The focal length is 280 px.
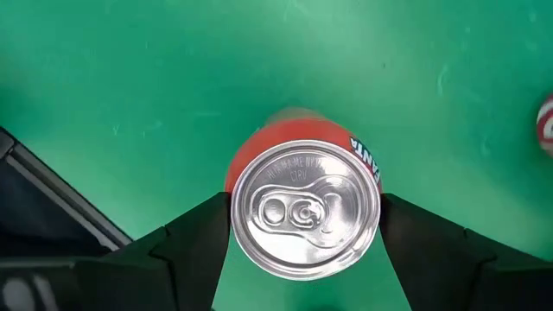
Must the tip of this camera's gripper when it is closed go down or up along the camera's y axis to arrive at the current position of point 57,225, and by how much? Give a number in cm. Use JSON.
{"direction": "down", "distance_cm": 3.3}

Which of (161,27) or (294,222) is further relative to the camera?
(161,27)

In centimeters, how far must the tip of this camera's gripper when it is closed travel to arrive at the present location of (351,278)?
15.4

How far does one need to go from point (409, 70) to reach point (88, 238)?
270mm

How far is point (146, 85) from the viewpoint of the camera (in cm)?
20.0

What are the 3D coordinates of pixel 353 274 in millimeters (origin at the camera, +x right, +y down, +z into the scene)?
(60, 96, 229)

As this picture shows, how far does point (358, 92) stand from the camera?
203 millimetres

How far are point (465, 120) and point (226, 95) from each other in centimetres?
17.7

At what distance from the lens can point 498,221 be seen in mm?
223

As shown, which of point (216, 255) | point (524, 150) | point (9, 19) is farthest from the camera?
point (524, 150)

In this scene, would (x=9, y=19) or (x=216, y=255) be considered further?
(x=9, y=19)

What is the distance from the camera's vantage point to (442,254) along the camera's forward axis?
2.74 inches

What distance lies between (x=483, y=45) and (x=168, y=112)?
23.1cm

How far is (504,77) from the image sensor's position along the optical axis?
0.203 metres

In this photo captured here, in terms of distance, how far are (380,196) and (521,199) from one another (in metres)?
0.195

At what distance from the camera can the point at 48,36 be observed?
0.617ft

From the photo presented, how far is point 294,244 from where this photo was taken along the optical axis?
102 mm

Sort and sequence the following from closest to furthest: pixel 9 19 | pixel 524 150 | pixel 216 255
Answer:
pixel 216 255
pixel 9 19
pixel 524 150

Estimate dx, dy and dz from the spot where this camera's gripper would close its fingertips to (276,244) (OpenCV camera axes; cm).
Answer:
(-1.2, 1.3, -0.7)

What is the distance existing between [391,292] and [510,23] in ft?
0.733

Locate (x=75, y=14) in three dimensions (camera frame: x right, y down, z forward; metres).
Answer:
(-0.138, -0.096, 0.186)

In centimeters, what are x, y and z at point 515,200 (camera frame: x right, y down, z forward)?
(18.6, 3.5, 22.0)

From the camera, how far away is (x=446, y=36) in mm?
198

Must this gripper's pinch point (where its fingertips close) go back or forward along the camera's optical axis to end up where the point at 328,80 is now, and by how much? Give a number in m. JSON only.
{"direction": "forward", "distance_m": 0.092}

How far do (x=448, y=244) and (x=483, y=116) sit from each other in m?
0.185

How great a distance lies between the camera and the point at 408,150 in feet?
0.695
